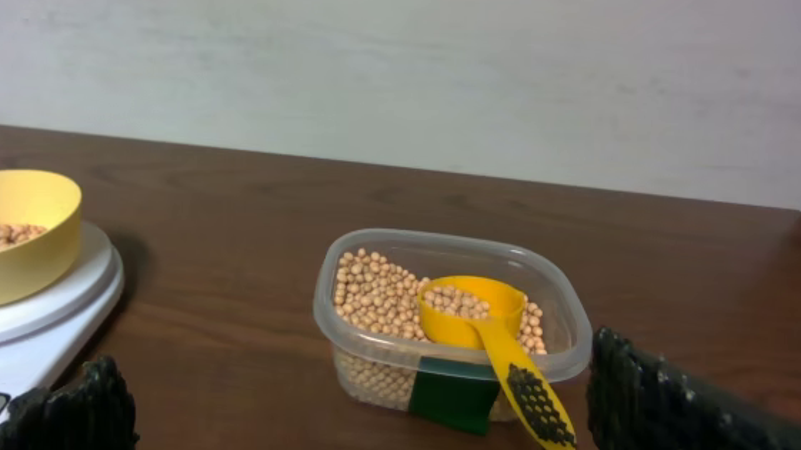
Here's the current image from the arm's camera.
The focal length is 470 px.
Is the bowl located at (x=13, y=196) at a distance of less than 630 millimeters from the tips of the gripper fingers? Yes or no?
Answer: Yes
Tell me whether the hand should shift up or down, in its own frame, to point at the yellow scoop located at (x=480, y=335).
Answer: Down
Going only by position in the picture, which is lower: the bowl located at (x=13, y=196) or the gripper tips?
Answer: The gripper tips
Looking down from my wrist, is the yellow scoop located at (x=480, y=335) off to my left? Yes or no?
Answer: No
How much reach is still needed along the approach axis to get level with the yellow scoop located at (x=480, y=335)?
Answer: 132 millimeters
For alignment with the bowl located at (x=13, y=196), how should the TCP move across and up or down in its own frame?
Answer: 250 millimeters left, 51 millimeters down
